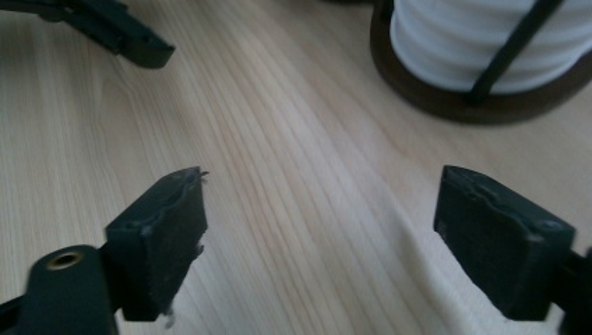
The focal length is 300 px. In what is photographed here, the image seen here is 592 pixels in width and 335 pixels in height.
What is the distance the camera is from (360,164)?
0.147 meters

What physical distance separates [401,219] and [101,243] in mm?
151

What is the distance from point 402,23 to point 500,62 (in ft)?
0.157

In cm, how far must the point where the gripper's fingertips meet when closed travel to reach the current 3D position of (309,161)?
4.1

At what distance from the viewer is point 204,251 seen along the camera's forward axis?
0.145m

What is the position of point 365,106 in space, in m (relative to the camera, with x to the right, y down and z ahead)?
(0.036, -0.032, 0.158)

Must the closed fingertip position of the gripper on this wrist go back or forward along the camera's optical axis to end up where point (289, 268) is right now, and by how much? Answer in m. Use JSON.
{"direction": "forward", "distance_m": 0.023}

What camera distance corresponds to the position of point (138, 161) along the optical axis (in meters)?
0.172

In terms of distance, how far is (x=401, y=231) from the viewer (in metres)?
0.132

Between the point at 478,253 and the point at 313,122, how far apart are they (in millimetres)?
103

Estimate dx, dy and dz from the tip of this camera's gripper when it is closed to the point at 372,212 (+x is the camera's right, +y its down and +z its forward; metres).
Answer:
(0.026, 0.014, 0.025)

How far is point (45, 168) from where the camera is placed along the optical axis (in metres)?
0.184

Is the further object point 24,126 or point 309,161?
point 24,126

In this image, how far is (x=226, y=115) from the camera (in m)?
0.172

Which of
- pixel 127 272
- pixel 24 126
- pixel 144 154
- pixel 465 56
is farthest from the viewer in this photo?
pixel 24 126

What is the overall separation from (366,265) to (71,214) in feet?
0.525

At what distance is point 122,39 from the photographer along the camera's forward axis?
0.477 feet

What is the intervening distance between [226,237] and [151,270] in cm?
8.3

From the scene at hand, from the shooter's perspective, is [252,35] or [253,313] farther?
[252,35]

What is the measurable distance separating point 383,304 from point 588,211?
91mm

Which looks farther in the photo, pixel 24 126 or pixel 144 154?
pixel 24 126

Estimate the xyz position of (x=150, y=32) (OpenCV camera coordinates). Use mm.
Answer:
(-71, -66, 147)

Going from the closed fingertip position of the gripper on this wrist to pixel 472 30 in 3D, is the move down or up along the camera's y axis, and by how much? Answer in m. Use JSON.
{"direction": "up", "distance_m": 0.057}

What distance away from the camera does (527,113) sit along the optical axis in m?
0.132

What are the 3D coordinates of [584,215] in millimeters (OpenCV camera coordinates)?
(117, 20, 122)

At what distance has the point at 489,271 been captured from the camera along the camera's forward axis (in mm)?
72

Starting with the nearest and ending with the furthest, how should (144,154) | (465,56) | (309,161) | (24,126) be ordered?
(465,56), (309,161), (144,154), (24,126)
